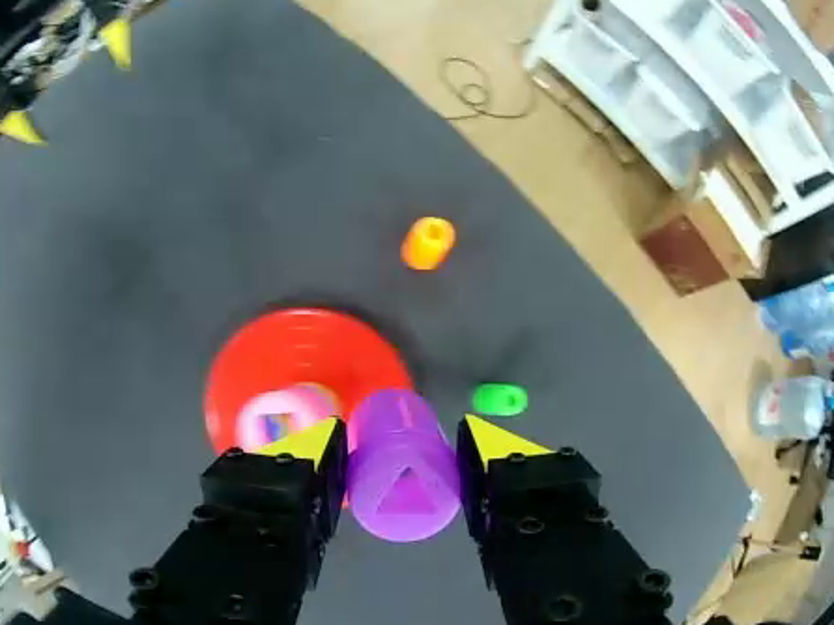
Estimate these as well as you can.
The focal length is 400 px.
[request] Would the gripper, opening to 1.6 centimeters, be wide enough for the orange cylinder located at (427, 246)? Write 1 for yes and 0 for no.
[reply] 0
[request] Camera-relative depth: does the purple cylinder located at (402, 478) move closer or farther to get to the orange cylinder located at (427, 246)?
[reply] Farther
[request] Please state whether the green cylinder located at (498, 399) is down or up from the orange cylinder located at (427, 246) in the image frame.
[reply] Down
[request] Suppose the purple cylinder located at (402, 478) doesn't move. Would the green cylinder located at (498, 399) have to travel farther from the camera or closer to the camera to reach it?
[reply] Closer
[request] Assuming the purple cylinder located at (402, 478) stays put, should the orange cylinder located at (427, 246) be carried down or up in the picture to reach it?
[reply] Down
